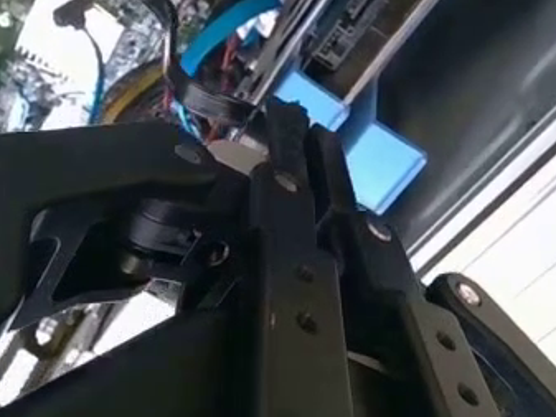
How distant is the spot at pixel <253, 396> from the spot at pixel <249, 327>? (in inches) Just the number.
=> 0.5
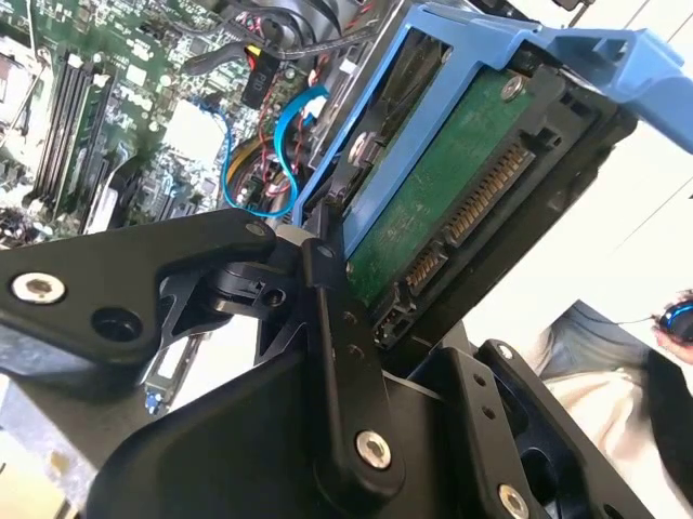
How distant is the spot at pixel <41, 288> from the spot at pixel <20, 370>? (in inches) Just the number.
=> 0.5
